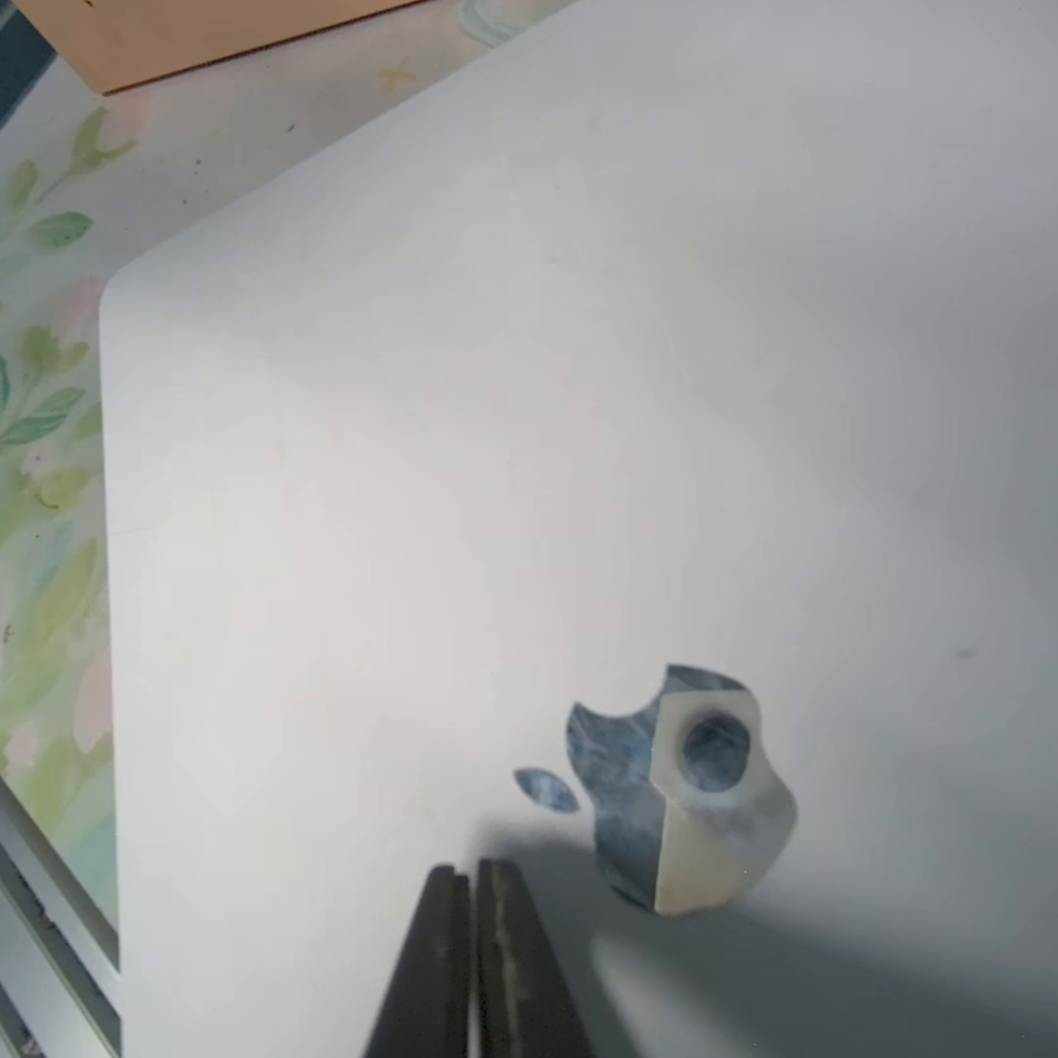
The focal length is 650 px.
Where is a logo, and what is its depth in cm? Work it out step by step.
Pixel: (674, 774)
Opposite edges: (595, 826), (766, 758)
Size in pixels = sqrt((766 - 595)**2 + (826 - 758)**2) = 184 px
True size ~ 2.7 cm
Distance from the camera = focal length * true size / size in pixels = 650 * 2.7 / 184 = 9.5 cm
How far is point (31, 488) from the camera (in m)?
0.342
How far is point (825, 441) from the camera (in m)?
0.104
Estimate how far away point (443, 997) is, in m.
0.067
